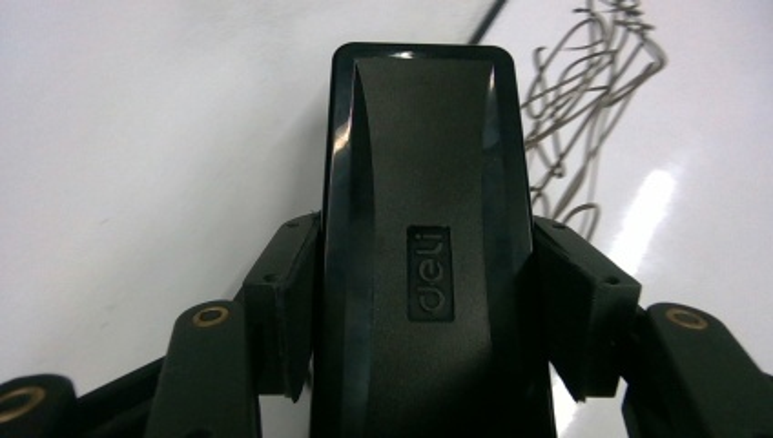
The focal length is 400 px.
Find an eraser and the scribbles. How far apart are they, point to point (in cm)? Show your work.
Eraser: pixel (423, 227), depth ≈ 8.0 cm
Scribbles: pixel (584, 110), depth ≈ 13.5 cm
Offset across the image ≈ 7.2 cm
Depth offset = 13.5 − 8.0 = 5.5 cm
Straight-line distance = √(offset across the image² + depth offset²) = √(7.2² + 5.5²) = 9.1 cm
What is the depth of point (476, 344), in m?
0.073
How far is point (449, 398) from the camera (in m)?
0.069
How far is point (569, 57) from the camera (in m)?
0.142
